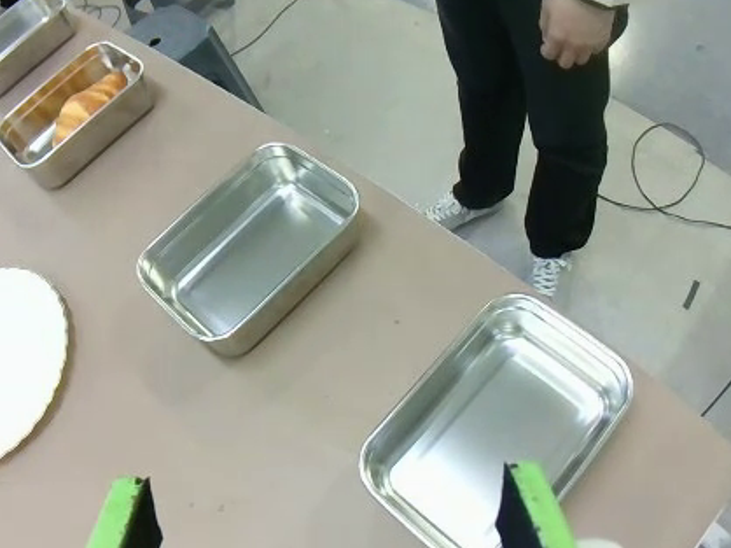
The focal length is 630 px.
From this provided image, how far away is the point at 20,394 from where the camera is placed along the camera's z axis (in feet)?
1.717

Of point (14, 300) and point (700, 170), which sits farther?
point (700, 170)

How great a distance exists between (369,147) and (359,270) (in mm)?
1312

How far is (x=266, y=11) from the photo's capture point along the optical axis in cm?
223.6

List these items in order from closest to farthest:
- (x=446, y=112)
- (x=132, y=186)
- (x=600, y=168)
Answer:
(x=132, y=186) < (x=600, y=168) < (x=446, y=112)

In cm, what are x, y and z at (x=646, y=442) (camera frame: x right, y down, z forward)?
(21.9, 12.5, 44.3)

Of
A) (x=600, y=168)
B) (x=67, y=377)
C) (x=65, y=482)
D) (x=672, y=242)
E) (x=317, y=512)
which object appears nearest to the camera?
(x=317, y=512)

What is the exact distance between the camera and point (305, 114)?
6.301ft

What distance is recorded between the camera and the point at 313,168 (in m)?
0.556

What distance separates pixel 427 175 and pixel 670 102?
803mm

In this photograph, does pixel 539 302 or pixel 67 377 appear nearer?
pixel 539 302

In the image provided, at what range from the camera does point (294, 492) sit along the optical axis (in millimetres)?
461

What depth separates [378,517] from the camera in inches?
17.44

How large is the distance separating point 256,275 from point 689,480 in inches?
16.00

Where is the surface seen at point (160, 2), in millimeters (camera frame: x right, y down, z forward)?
(-717, -994, 2058)

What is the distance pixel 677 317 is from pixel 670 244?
20.6 cm

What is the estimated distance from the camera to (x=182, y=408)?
20.01 inches

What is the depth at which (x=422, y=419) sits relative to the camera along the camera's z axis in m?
0.461

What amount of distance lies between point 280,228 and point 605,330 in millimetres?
1061

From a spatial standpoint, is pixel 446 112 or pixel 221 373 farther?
pixel 446 112

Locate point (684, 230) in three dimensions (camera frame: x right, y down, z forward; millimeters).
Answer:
(838, -122, 1510)

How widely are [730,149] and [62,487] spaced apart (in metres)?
1.831

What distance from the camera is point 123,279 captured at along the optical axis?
58.6 cm
